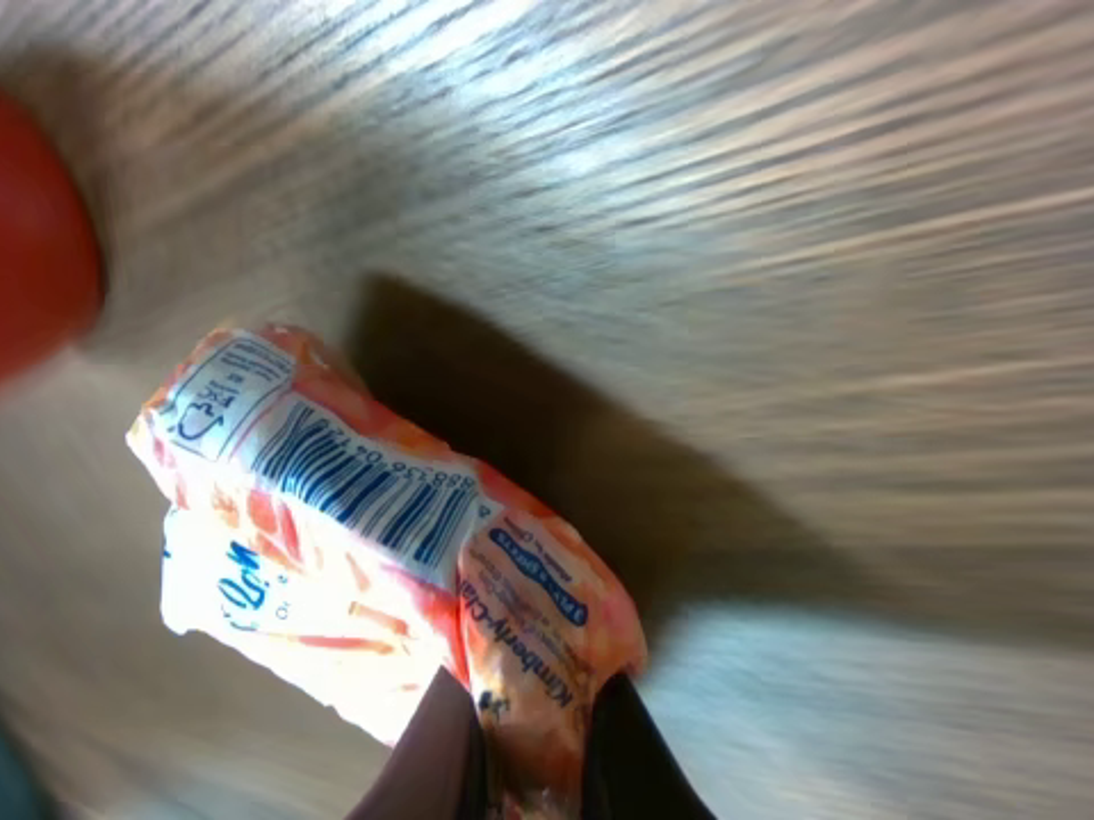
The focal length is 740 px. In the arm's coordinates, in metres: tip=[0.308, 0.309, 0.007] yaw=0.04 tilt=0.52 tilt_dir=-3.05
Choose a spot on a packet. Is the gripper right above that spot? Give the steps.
Packet: at (361, 547)
Going straight down, the gripper lands at: (596, 596)
Gap right in the image ≈ -0.017 m
Gap up in the image ≈ 0.021 m
Image right, in the arm's axes = (cos(yaw), sin(yaw)) = (cos(0.04), sin(0.04)) = (0.999, 0.040)
Image up, in the arm's axes = (-sin(yaw), cos(yaw)) = (-0.040, 0.999)
Move = gap right × image right + gap up × image up = -0.017 × (0.999, 0.040) + 0.021 × (-0.040, 0.999) = (-0.018, 0.020) m
Goal = tip + move = (0.308, 0.309) + (-0.018, 0.020) = (0.290, 0.329) m
Length of the move = √((-0.018)² + 0.020²) = 0.027 m
Lined up (within 0.02 m)? 0.027 ≥ 0.02, so no
